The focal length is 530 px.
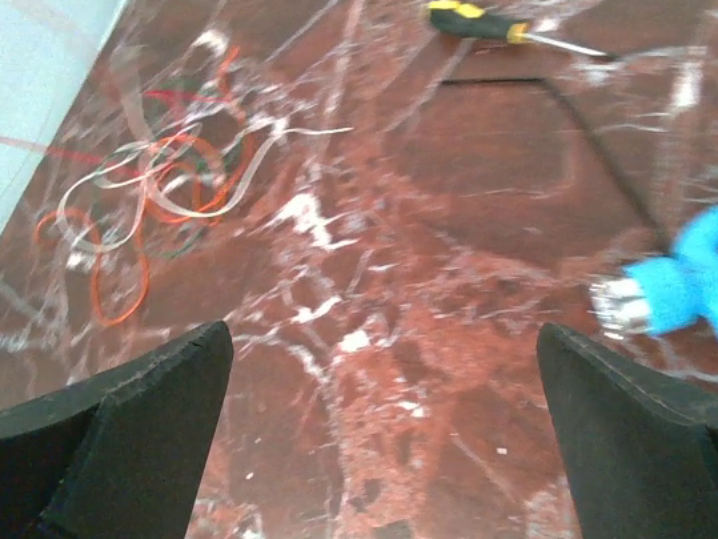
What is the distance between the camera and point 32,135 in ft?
2.447

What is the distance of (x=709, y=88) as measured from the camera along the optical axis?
0.986ft

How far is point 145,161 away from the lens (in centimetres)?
58.1

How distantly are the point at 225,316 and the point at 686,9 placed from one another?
400 mm

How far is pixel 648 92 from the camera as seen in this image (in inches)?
12.56

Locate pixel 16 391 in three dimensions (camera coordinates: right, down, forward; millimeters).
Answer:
(-354, 127, 557)

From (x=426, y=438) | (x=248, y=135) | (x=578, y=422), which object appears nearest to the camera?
(x=578, y=422)

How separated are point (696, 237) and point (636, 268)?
37 millimetres

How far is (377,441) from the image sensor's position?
1.098 ft

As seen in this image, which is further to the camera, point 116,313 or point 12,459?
point 116,313

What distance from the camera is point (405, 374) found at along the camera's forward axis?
1.116 ft

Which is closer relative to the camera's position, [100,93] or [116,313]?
[116,313]

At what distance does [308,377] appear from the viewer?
37.8 cm

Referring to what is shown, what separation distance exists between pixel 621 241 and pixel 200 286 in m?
0.341

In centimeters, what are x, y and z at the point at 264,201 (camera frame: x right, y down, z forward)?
(-8.2, -6.0, 46.4)

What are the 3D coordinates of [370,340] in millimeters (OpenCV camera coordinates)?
(9, 49, 362)

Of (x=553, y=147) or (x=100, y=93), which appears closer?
(x=553, y=147)

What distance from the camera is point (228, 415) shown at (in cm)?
40.3

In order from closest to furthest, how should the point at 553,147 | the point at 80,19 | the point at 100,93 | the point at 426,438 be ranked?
1. the point at 426,438
2. the point at 553,147
3. the point at 100,93
4. the point at 80,19

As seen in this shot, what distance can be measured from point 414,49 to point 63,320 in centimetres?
44.4

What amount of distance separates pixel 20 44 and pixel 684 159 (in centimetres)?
79.7

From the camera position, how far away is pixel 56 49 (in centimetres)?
74.4

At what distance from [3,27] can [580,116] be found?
0.732 m
